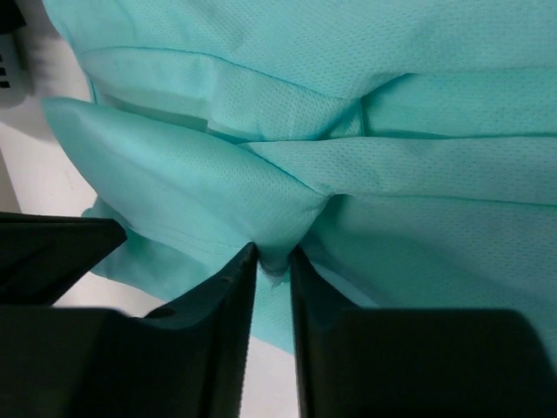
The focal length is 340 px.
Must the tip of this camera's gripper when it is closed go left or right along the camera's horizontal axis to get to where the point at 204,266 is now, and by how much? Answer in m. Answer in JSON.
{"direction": "left", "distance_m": 0.039}

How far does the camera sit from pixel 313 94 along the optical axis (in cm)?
10.9

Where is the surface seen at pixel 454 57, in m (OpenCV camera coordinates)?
(0.043, -0.038, 0.086)

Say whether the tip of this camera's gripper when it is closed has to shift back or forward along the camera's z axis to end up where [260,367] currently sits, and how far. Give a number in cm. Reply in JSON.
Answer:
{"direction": "forward", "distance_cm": 5.9}

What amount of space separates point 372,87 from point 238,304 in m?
0.074

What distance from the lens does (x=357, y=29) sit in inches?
3.67

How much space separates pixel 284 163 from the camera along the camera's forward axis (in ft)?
0.398

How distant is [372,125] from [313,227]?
0.154ft

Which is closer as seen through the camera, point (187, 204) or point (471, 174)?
point (471, 174)

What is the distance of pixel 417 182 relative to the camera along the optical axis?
0.102 m

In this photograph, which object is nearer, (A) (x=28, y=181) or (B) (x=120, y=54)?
(B) (x=120, y=54)

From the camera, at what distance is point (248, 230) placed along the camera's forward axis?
142 mm

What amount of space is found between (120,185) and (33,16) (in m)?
0.179

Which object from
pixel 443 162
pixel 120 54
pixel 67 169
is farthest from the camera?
pixel 67 169

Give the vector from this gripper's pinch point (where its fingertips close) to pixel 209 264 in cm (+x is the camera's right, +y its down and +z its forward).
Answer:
(-3.4, 1.1, 2.7)

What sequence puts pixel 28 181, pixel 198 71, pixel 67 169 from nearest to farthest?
pixel 198 71
pixel 67 169
pixel 28 181

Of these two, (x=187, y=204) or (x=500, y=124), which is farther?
(x=187, y=204)

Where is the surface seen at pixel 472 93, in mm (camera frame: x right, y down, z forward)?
(51, -31, 93)

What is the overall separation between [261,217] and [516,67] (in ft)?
0.299

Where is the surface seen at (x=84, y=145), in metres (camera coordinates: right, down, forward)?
(-0.108, -0.032, 0.181)

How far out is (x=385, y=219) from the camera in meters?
0.118

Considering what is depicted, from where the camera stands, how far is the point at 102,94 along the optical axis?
20.0 cm

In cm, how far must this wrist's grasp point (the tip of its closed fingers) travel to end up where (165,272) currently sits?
9.0

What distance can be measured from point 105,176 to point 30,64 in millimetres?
187

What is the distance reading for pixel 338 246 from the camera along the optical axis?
134 millimetres

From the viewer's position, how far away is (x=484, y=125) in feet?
0.307

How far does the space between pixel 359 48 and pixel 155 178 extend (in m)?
0.112
